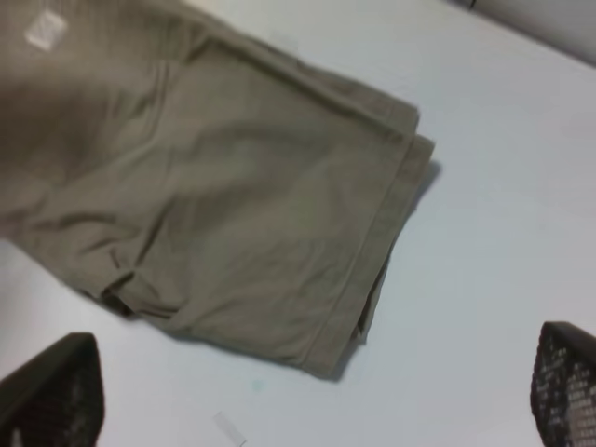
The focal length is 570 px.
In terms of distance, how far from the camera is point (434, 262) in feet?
1.623

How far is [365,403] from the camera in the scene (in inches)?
17.70

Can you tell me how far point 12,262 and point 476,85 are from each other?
45.7 centimetres

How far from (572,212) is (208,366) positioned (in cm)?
35.8

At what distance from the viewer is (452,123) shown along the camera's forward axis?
542 millimetres

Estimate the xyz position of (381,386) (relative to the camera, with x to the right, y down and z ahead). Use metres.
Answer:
(0.065, 0.136, 0.455)

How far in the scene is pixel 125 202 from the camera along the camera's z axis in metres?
0.457

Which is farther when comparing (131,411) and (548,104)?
(548,104)

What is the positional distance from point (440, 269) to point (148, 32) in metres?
0.339

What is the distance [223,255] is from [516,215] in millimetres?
272

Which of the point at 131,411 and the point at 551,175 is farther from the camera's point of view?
the point at 551,175

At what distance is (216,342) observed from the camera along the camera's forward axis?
1.432 ft

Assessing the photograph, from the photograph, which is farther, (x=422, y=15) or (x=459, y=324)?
(x=422, y=15)

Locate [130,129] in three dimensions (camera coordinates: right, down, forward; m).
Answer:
(-0.149, -0.079, 0.488)

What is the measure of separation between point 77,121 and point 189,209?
126 mm

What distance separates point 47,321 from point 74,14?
27.6 cm

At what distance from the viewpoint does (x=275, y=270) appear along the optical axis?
0.458 metres

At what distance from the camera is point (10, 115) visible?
47.4 centimetres

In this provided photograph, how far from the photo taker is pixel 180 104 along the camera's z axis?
49.8cm

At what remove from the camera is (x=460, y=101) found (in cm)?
55.1

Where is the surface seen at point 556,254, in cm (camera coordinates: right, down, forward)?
(23.0, 3.2, 50.8)
